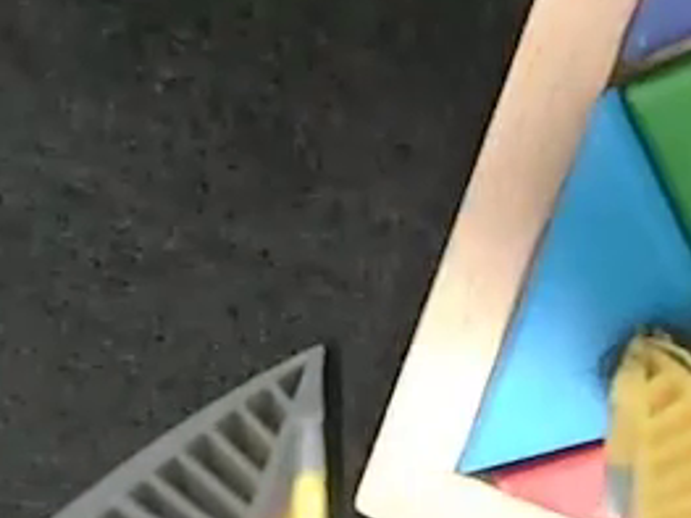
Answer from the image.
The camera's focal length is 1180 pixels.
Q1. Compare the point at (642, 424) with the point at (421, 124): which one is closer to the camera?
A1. the point at (642, 424)

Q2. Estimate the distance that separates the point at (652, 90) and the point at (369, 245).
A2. approx. 4.0 centimeters

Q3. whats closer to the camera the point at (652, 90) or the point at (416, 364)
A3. the point at (652, 90)

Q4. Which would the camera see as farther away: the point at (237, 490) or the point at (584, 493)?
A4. the point at (584, 493)

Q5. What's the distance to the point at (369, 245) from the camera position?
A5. approx. 14.7 centimeters

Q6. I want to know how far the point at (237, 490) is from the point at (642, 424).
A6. approx. 4.0 centimeters

